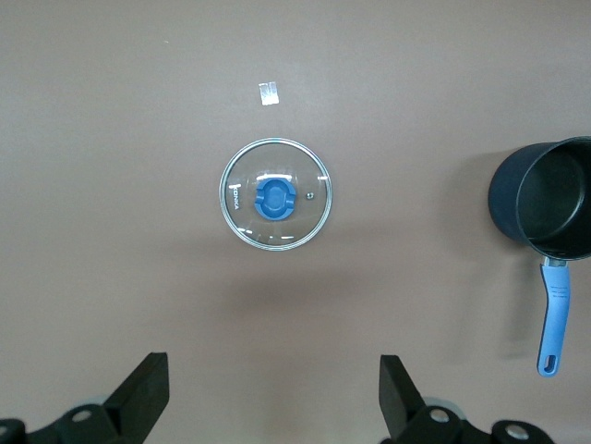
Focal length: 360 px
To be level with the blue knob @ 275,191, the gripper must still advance 341 millimeters.
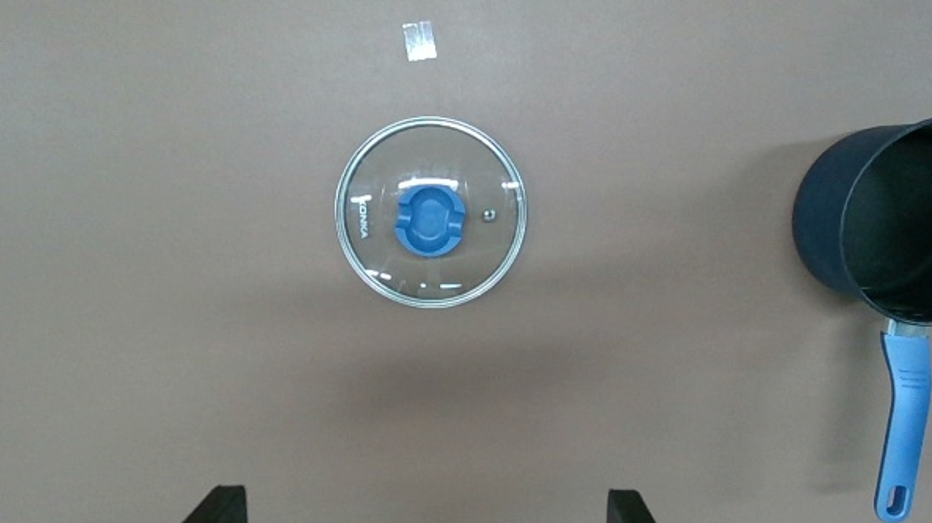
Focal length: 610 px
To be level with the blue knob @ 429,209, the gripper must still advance 341 millimeters.
